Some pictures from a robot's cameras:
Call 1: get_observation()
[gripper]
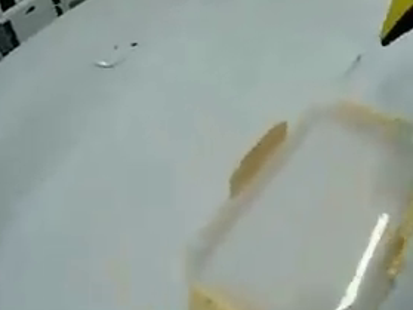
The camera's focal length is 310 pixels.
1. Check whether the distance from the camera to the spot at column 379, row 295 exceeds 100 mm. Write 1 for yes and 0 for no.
1
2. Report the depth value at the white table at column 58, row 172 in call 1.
287 mm.
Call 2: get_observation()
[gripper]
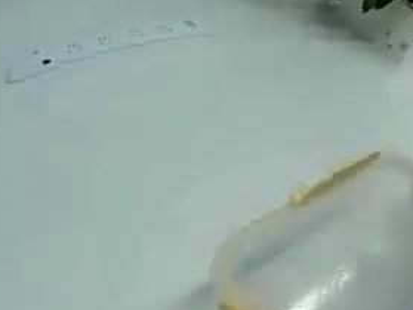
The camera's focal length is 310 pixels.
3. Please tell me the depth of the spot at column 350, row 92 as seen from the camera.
383 mm.
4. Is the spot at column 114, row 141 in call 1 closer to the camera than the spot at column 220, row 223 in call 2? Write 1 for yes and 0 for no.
0
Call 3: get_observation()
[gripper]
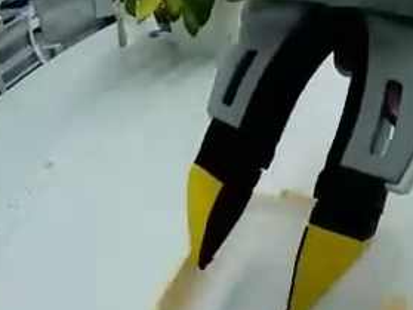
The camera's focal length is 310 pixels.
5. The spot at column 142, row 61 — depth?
658 mm.
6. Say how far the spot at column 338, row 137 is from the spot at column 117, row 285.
227 mm.
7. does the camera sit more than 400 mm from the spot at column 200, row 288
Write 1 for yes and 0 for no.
0
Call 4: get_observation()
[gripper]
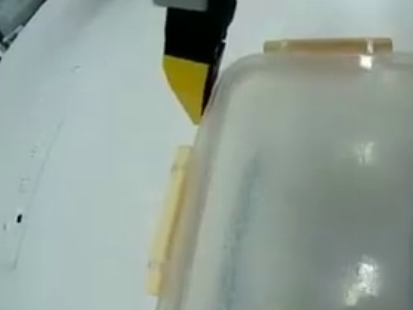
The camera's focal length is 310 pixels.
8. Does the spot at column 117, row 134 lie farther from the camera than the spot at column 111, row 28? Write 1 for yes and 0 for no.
0
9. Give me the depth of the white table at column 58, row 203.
278 mm.
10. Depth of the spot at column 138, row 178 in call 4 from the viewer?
241 mm.
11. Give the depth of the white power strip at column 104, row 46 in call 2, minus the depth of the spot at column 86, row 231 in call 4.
126 mm.
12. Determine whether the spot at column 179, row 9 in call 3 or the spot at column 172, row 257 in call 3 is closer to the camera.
The spot at column 172, row 257 in call 3.
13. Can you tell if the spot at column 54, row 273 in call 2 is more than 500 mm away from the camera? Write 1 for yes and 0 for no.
0
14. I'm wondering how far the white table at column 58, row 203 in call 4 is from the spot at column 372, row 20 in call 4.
326 mm.
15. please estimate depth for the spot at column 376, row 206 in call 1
175 mm.
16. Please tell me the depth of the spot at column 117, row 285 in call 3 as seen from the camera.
250 mm.
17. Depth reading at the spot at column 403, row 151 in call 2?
315 mm.
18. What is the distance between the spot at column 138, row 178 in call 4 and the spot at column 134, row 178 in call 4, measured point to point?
5 mm.
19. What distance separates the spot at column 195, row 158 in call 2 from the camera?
264 mm.
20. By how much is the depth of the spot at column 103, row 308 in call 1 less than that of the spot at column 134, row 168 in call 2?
69 mm.
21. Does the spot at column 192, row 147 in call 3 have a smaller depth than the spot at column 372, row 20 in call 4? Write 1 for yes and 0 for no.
0
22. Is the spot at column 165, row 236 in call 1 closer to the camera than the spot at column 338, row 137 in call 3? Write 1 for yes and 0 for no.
0
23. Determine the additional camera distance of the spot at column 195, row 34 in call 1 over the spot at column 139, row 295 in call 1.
237 mm.
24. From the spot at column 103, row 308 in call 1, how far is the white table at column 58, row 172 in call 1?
153 mm.
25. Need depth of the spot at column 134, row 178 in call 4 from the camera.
243 mm.
